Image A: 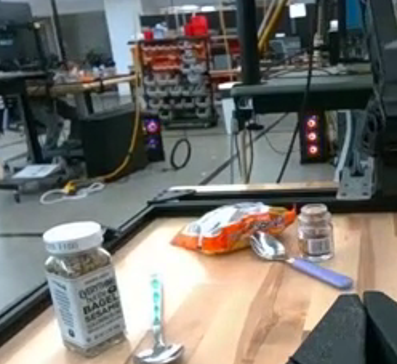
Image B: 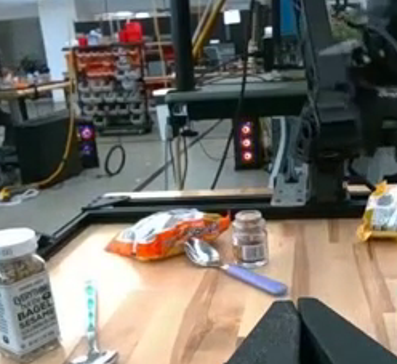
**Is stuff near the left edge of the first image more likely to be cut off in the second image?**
Yes

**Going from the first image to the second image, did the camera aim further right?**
Yes

